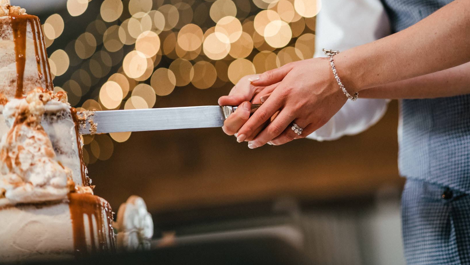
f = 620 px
**Question:** 13 cm of clearance, enough for the white decorative object @ (134, 225)?
**Answer:** Yes

**Question:** Any idea how wide the knife @ (153, 118) is, in centimeters?
**Answer:** 3 cm

**Question:** How big is the white decorative object @ (134, 225) along its longest side, in centimeters?
**Answer:** 8 cm

